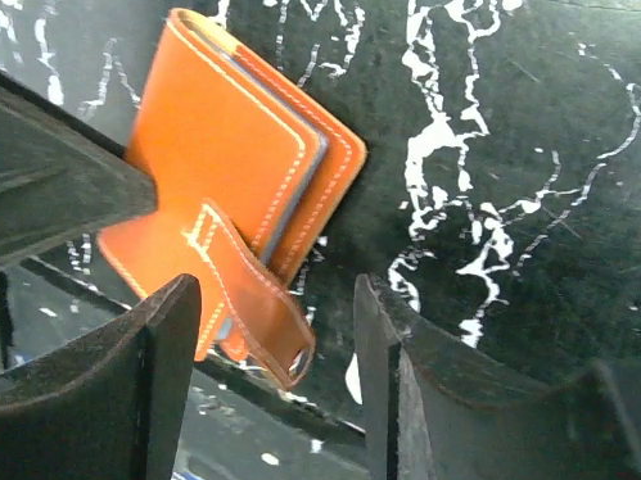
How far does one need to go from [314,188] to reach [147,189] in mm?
64

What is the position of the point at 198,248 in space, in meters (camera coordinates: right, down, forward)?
(-0.042, 0.003, 0.189)

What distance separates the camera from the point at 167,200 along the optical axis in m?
0.193

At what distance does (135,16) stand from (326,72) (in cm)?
8.4

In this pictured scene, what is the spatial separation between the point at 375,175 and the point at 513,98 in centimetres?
4.5

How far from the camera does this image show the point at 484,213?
15.4cm

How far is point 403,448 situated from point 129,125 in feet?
0.574

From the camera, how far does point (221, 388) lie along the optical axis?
0.789ft

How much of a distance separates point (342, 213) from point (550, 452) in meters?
0.135

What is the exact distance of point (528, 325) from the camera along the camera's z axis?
0.157 meters

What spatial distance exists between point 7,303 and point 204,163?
0.215m

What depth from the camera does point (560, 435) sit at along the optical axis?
4.4cm

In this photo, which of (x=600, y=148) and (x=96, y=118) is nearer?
(x=600, y=148)

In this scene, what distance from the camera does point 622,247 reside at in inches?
5.44

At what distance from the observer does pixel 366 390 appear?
13.3cm

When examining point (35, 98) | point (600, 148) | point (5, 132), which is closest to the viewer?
point (600, 148)

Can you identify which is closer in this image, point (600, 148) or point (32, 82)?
point (600, 148)

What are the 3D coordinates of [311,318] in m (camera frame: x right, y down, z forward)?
(-0.003, 0.028, 0.197)

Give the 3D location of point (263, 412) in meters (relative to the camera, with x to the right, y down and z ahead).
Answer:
(-0.024, 0.071, 0.231)

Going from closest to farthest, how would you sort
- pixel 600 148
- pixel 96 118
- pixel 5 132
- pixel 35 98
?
pixel 600 148 < pixel 5 132 < pixel 35 98 < pixel 96 118

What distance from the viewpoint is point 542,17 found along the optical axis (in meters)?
0.132

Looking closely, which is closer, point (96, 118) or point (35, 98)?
point (35, 98)

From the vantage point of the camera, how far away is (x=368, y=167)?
0.550 ft
